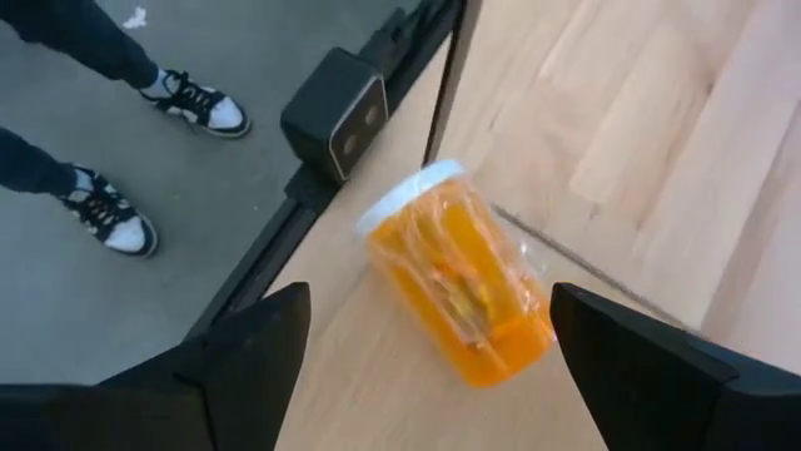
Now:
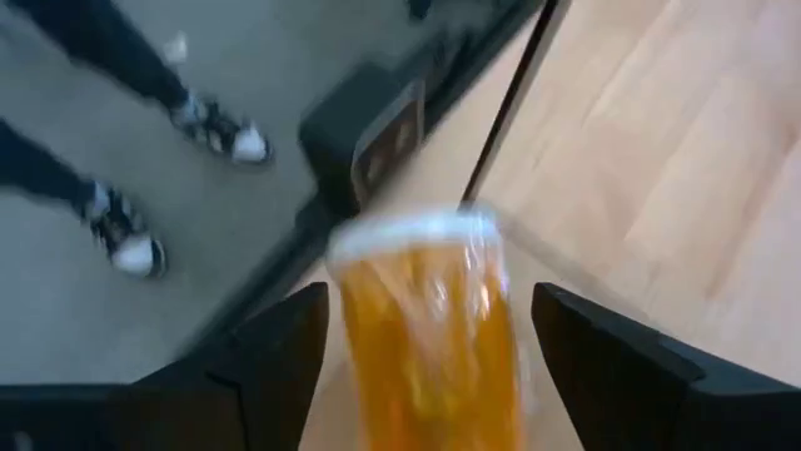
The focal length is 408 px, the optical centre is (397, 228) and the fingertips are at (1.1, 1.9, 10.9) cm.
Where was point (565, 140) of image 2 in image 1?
[515, 102]
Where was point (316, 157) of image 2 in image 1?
[297, 144]
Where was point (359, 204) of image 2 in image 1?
[342, 176]
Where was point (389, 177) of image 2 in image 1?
[364, 150]
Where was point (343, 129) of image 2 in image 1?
[319, 117]
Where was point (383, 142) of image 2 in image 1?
[353, 120]
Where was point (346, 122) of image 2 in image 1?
[321, 111]
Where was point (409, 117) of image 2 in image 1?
[375, 97]
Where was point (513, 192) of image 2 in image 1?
[472, 153]
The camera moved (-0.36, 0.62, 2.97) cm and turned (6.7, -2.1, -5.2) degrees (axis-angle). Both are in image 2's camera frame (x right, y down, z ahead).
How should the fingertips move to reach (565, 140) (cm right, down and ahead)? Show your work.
Match in image 1: (515, 102)
Lens distortion: small
Without the rotation = (515, 102) rotated by (-6.7, 2.1, 5.2) degrees = (537, 163)
Disparity in x = 537 - 565 = -28 px
Pixels from centre = 537 - 397 = 140 px
Depth = (focal length * move right - pixels from centre * move ahead) / disparity = (408 * (-0.36) - 140 * 2.97) / (-28) = (-146.88 - 415.8) / (-28) = -562.68 / (-28) = 20.1 cm
Right of the camera = (x - centre x) * depth / focal length = (565 - 397) * 20.1 / 408 = 8.3 cm
Down from the camera = (y - centre y) * depth / focal length = (140 - 228) * 20.1 / 408 = -4.3 cm
From the fingertips = (right, down, depth) - fingertips = (8.3, -4.3, 20.1) - (1.1, 1.9, 10.9) = (7.2, -6.2, 9.2) cm
Between the fingers? no
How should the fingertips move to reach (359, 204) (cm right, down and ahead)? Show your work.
Match in image 1: (342, 176)
Lens distortion: small
Without the rotation = (342, 176) rotated by (-6.7, 2.1, 5.2) degrees = (360, 220)
Disparity in y = 220 - 204 = 16 px
Pixels from centre = 220 - 228 = -8 px
Depth = (focal length * move down - pixels from centre * move ahead) / disparity = (408 * 0.62 - (-8) * 2.97) / 16 = (252.96 - (-23.76)) / 16 = 276.72 / 16 = 17.3 cm
Right of the camera = (x - centre x) * depth / focal length = (359 - 397) * 17.3 / 408 = -1.6 cm
Down from the camera = (y - centre y) * depth / focal length = (204 - 228) * 17.3 / 408 = -1.0 cm
From the fingertips = (right, down, depth) - fingertips = (-1.6, -1.0, 17.3) - (1.1, 1.9, 10.9) = (-2.7, -2.9, 6.4) cm
Between the fingers? no
